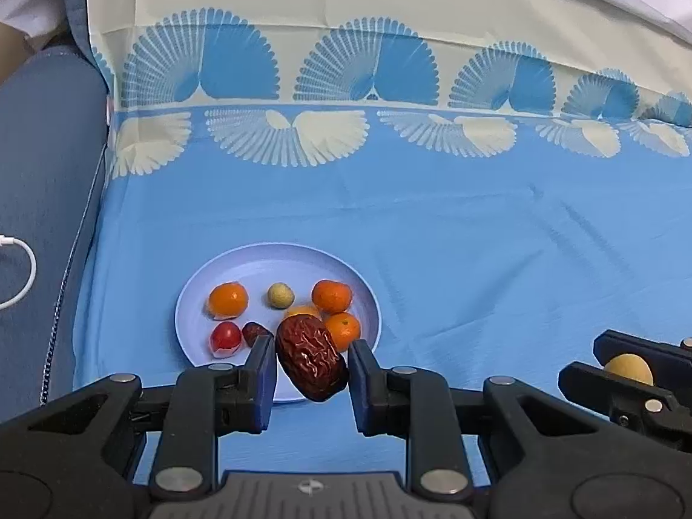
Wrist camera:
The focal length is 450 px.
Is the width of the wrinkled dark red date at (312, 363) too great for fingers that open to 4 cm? No
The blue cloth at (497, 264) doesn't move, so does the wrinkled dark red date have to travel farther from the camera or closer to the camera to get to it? Farther
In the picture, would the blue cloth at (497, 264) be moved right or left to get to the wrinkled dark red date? Left
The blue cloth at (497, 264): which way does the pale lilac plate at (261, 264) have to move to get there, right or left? Right
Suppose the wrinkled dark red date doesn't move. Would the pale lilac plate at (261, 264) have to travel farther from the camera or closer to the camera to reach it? Closer
